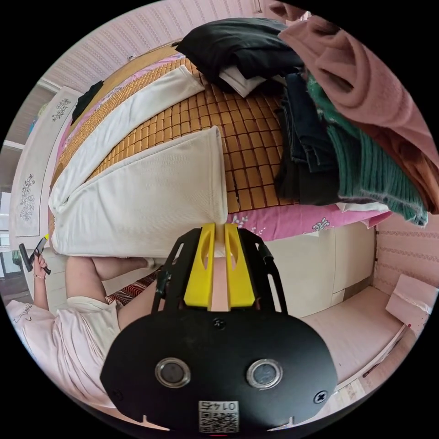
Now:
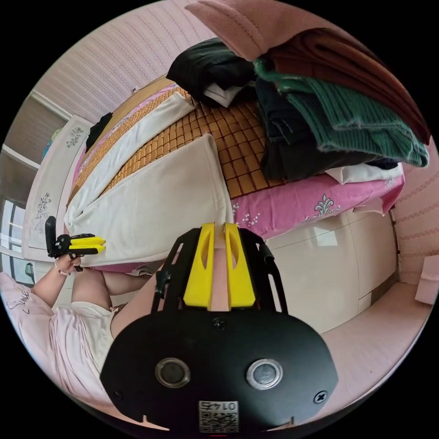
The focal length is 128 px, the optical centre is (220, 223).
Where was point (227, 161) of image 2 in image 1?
[240, 167]
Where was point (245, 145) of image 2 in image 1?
[261, 151]
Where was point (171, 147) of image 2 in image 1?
[174, 134]
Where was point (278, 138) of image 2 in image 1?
[300, 160]
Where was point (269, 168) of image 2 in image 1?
[284, 188]
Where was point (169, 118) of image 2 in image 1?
[172, 96]
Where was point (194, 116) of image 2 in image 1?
[203, 100]
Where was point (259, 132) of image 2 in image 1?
[277, 138]
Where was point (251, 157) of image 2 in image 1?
[265, 168]
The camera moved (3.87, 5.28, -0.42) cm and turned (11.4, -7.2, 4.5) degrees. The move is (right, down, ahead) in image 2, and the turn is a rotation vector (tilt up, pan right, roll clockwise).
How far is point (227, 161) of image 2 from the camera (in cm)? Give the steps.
Match in image 1: (240, 167)
Lens distortion: too large to triangulate
Estimated depth ~ 20.4 cm
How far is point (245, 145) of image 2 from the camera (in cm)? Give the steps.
Match in image 1: (261, 151)
Lens distortion: too large to triangulate
Estimated depth ~ 20.0 cm
